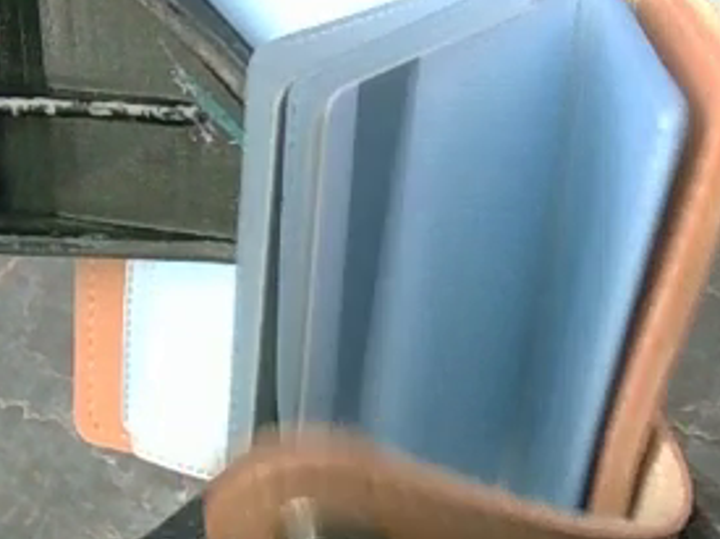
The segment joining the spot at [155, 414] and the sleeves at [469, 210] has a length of 10 centimeters.
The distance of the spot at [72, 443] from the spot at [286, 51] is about 34 centimeters.
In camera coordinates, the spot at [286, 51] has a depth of 12 centimeters.
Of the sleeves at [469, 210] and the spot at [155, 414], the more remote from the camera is the spot at [155, 414].
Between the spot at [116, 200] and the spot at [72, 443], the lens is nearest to the spot at [116, 200].
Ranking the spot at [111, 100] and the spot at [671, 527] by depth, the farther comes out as the spot at [111, 100].
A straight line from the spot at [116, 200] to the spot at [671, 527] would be 12 centimeters long.
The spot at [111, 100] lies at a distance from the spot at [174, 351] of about 4 centimeters.
